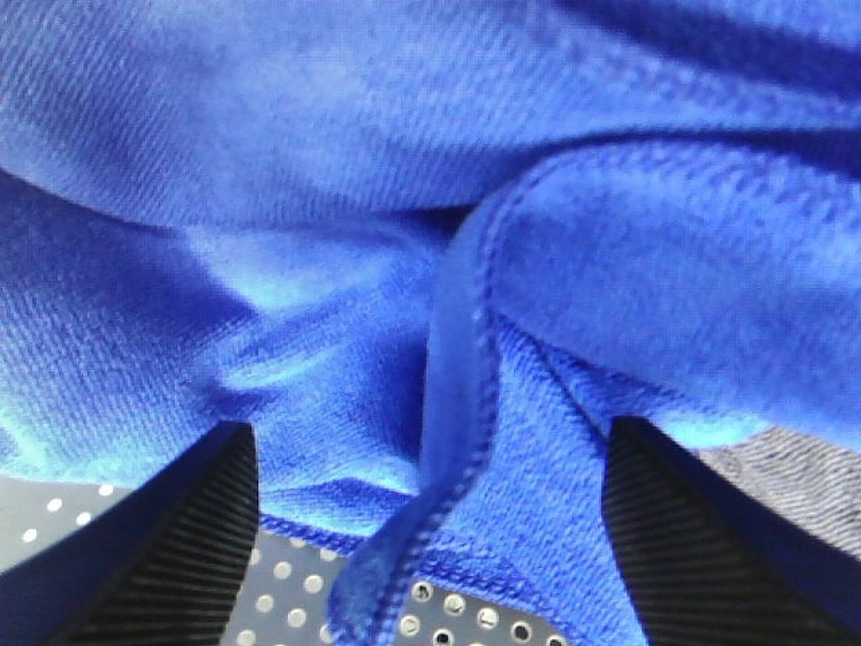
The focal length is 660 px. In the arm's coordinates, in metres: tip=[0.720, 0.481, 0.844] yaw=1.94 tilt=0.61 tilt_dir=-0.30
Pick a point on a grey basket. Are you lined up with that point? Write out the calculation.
Grey basket: at (484, 607)
Going straight down, the gripper lands at: (427, 468)
Gap right in the picture ≈ 0.015 m
Gap up in the picture ≈ -0.096 m
Picture right, in the arm's axes = (cos(yaw), sin(yaw)) = (cos(1.94), sin(1.94)) = (-0.361, 0.933)
Picture up, in the arm's axes = (-sin(yaw), cos(yaw)) = (-0.933, -0.361)
Move = gap right * picture right + gap up * picture up = 0.015 * (-0.361, 0.933) + (-0.096) * (-0.933, -0.361) = (0.084, 0.049) m
Goal = tip + move = (0.720, 0.481) + (0.084, 0.049) = (0.804, 0.530) m
Length of the move = sqrt(0.084^2 + 0.049^2) = 0.097 m
Lined up (within 0.02 m)? 0.097 >= 0.02, so no
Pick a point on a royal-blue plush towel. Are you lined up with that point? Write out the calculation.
Royal-blue plush towel: at (405, 202)
Going straight down, the gripper lands at: (427, 468)
Gap right in the picture ≈ -0.014 m
Gap up in the picture ≈ 0.042 m
Picture right, in the arm's axes = (cos(yaw), sin(yaw)) = (cos(1.94), sin(1.94)) = (-0.361, 0.933)
Picture up, in the arm's axes = (-sin(yaw), cos(yaw)) = (-0.933, -0.361)
Move = gap right * picture right + gap up * picture up = -0.014 * (-0.361, 0.933) + 0.042 * (-0.933, -0.361) = (-0.034, -0.028) m
Goal = tip + move = (0.720, 0.481) + (-0.034, -0.028) = (0.686, 0.453) m
Length of the move = sqrt((-0.034)^2 + (-0.028)^2) = 0.044 m
Lined up (within 0.02 m)? 0.044 >= 0.02, so no
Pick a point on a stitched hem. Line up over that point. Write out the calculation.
Stitched hem: at (458, 390)
Going straight down, the gripper lands at: (427, 468)
Gap right in the picture ≈ 0.004 m
Gap up in the picture ≈ 0.025 m
Picture right, in the arm's axes = (cos(yaw), sin(yaw)) = (cos(1.94), sin(1.94)) = (-0.361, 0.933)
Picture up, in the arm's axes = (-sin(yaw), cos(yaw)) = (-0.933, -0.361)
Move = gap right * picture right + gap up * picture up = 0.004 * (-0.361, 0.933) + 0.025 * (-0.933, -0.361) = (-0.025, -0.005) m
Goal = tip + move = (0.720, 0.481) + (-0.025, -0.005) = (0.695, 0.476) m
Length of the move = sqrt((-0.025)^2 + (-0.005)^2) = 0.025 m
Already lined up (within 0.02 m)? 0.025 >= 0.02, so no
